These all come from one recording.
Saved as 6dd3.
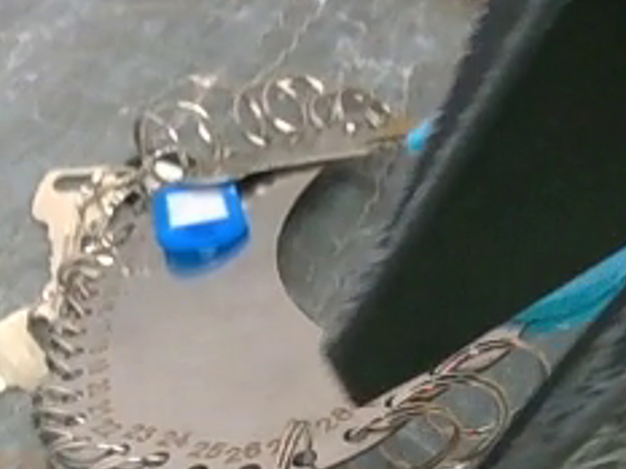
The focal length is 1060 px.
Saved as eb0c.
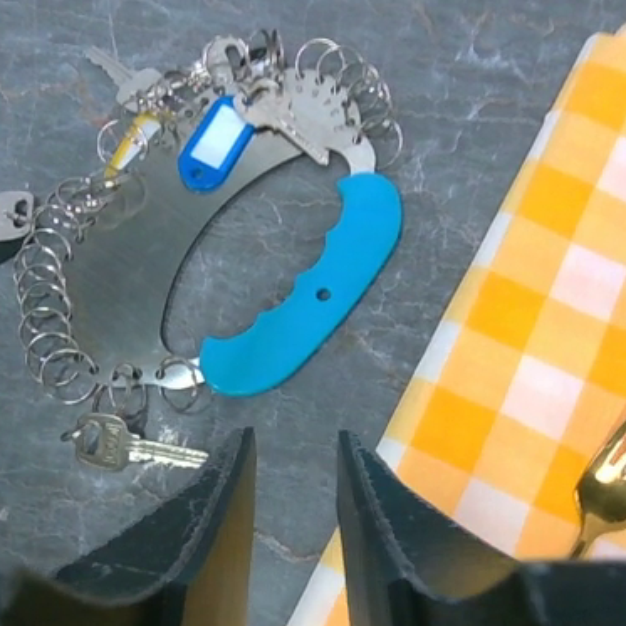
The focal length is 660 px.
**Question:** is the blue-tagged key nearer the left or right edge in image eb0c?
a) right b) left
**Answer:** b)

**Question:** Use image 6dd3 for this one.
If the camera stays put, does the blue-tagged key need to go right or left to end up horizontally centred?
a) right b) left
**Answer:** a)

